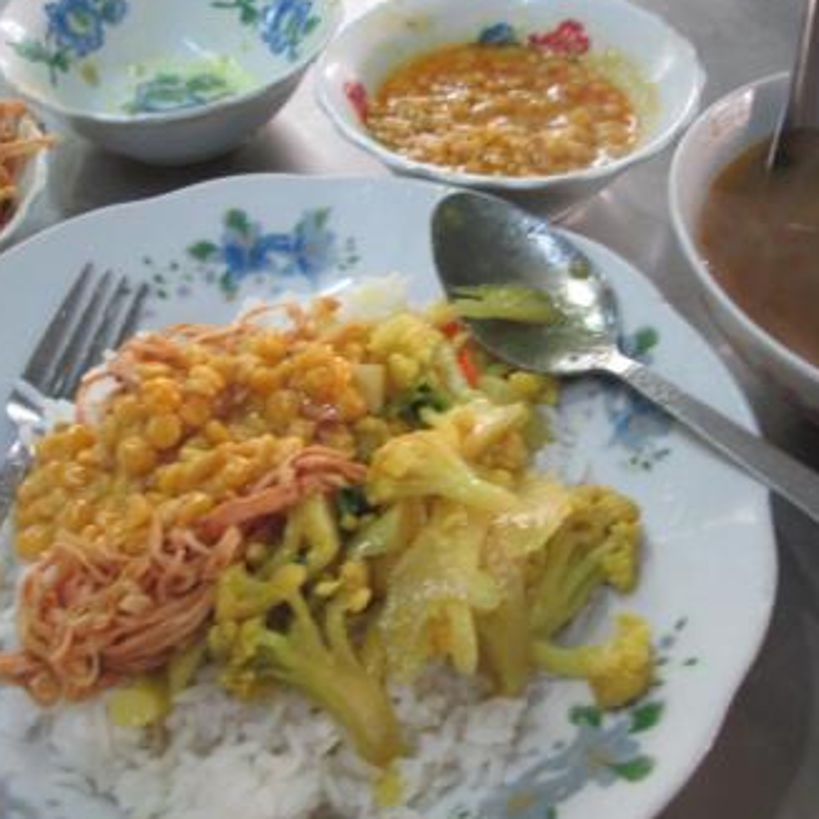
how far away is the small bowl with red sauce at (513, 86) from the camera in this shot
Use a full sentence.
The small bowl with red sauce at (513, 86) lies at roughly 48.9 centimeters from the camera.
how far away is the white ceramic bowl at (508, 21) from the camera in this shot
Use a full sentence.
The white ceramic bowl at (508, 21) lies at roughly 50.6 centimeters from the camera.
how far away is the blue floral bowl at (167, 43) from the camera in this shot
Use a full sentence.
The blue floral bowl at (167, 43) lies at roughly 53.1 centimeters from the camera.
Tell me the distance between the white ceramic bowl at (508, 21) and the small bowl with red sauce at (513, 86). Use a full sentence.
A straight line from the white ceramic bowl at (508, 21) to the small bowl with red sauce at (513, 86) would be 3.1 centimeters long.
